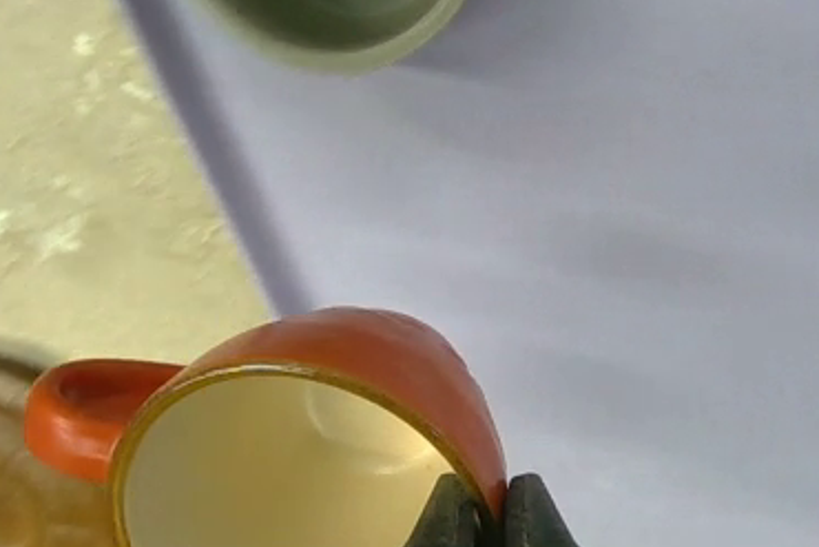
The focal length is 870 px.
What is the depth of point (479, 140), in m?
0.238
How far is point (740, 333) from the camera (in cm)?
25.7
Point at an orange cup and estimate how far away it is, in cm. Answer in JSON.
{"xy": [271, 468], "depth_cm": 16.8}
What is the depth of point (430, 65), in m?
0.231
